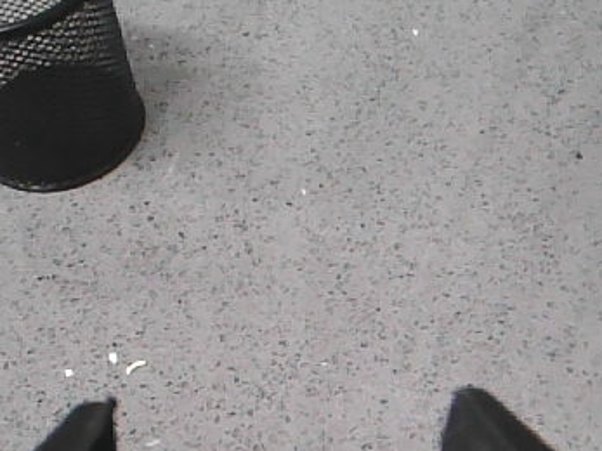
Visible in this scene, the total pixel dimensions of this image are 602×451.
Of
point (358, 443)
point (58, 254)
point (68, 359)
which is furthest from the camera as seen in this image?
point (58, 254)

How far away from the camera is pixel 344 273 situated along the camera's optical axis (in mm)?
352

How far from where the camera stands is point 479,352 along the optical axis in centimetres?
32.9

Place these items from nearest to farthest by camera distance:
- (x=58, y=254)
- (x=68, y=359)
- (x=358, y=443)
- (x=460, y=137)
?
(x=358, y=443) < (x=68, y=359) < (x=58, y=254) < (x=460, y=137)

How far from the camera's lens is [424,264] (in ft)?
1.160

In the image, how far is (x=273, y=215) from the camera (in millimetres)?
371

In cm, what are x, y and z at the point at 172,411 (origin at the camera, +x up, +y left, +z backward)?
(-7.0, 4.8, -31.7)

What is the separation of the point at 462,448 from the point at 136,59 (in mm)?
363

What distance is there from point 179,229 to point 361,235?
0.079 meters

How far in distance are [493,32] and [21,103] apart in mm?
237

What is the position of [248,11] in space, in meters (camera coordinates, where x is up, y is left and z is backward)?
(0.114, 0.028, -0.453)

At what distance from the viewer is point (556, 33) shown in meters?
0.434

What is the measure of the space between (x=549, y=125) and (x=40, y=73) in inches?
8.93

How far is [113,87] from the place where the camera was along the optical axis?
36.7 cm

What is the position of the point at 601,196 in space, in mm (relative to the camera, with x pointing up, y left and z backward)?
(12, -130, -372)

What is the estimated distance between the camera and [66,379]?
0.326 m

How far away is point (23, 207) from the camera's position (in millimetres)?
376

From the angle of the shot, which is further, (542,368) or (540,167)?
(540,167)

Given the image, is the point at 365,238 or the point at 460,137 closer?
the point at 365,238

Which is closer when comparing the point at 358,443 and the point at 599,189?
the point at 358,443

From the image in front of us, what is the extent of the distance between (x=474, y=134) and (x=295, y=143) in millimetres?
83

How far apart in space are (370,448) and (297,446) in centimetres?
2.6

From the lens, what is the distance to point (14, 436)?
31.3 centimetres
